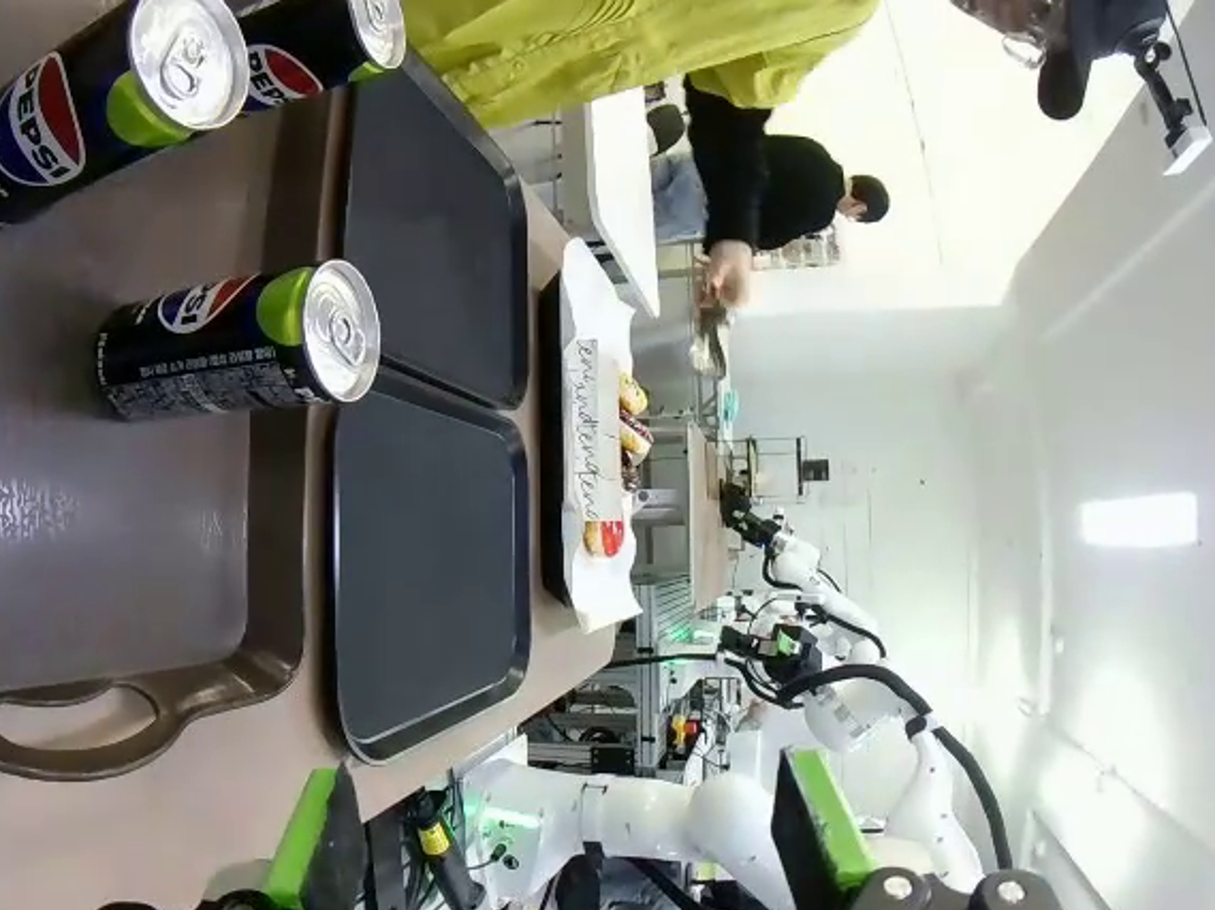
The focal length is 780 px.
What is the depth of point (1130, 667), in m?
2.418
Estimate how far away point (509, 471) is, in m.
0.748
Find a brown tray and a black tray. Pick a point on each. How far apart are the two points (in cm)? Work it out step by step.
Brown tray: pixel (71, 554), depth ≈ 27.4 cm
Black tray: pixel (425, 597), depth ≈ 57.7 cm
Difference across the image ≈ 10.9 cm
Depth difference = 57.7 − 27.4 = 30.3 cm
Distance = √(difference across the image² + depth difference²) = √(10.9² + 30.3²) = 32.2 cm
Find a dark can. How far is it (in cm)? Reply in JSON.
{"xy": [312, 48], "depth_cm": 26.4}
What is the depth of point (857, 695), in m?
1.074
